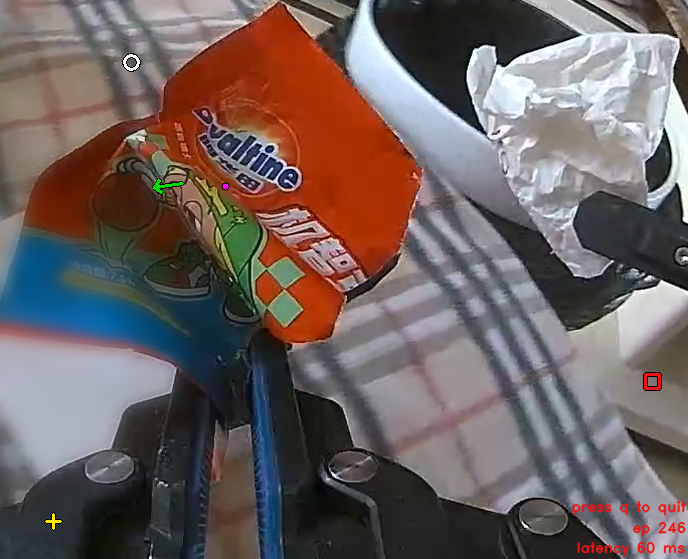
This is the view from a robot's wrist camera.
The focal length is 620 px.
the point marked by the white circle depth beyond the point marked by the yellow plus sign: 16.1 cm
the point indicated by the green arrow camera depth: 10.2 cm
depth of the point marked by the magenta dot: 10.5 cm
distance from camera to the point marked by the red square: 79.9 cm
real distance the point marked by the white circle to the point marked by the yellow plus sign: 20.6 cm
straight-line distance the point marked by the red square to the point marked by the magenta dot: 85.1 cm
